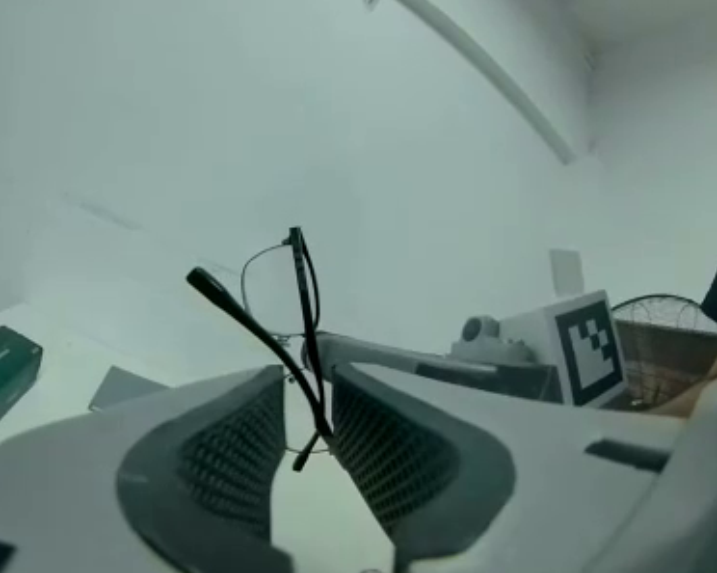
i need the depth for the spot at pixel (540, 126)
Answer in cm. 117.8 cm
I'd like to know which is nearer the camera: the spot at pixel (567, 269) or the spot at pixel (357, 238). The spot at pixel (357, 238)
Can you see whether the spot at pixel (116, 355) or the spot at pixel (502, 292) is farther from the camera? The spot at pixel (502, 292)
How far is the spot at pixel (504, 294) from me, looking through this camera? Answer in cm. 116.6 cm
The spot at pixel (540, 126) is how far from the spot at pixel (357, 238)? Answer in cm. 113.2 cm
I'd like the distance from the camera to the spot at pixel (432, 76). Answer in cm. 86.4 cm
